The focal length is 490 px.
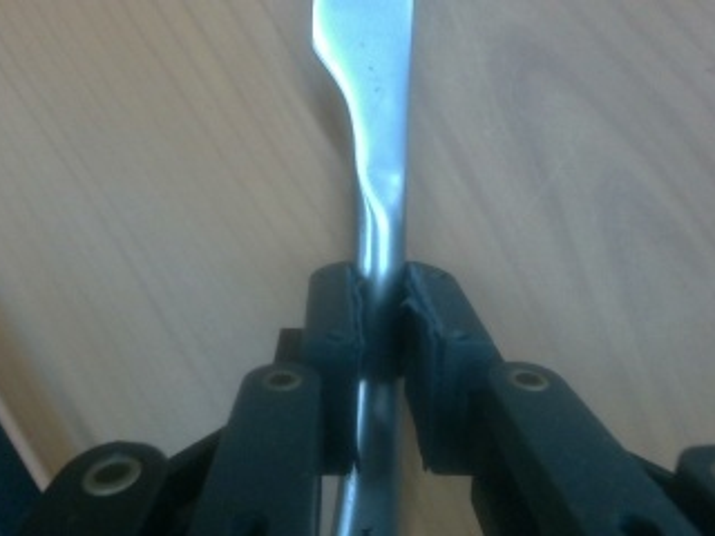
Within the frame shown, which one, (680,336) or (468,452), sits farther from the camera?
(680,336)

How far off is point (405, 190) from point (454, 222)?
0.055 ft

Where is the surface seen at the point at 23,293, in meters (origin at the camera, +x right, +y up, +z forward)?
(-0.084, -0.006, 0.117)

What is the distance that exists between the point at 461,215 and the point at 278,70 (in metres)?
0.055

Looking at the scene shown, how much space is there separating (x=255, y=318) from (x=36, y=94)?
78 mm

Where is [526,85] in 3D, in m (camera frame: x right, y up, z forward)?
(0.038, 0.042, 0.113)

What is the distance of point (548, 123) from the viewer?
0.113 m

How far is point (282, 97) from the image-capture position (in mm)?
115

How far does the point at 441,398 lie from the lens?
0.074 meters

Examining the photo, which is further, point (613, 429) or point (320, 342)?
point (613, 429)

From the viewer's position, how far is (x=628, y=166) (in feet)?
0.369

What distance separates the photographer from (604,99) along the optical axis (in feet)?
0.368

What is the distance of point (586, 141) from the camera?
0.113 metres

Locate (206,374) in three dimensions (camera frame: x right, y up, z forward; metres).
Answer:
(-0.037, -0.026, 0.116)

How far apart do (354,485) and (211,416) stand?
4.2 centimetres

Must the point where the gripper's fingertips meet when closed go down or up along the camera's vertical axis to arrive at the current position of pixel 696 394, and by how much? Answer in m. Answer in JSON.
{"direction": "down", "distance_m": 0.020}

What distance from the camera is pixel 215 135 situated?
11.5 cm

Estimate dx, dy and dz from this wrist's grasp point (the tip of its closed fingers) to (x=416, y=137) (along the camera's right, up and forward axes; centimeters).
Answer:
(1.0, 3.9, 0.1)

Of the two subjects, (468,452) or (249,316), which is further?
(249,316)

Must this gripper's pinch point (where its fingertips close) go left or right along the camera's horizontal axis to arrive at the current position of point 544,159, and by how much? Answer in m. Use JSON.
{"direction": "right", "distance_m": 0.039}

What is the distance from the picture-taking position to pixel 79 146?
0.382ft

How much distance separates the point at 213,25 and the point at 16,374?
10.0cm

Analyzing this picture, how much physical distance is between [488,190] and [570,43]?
38 millimetres

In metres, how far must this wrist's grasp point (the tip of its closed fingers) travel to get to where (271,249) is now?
0.027

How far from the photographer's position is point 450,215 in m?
0.114
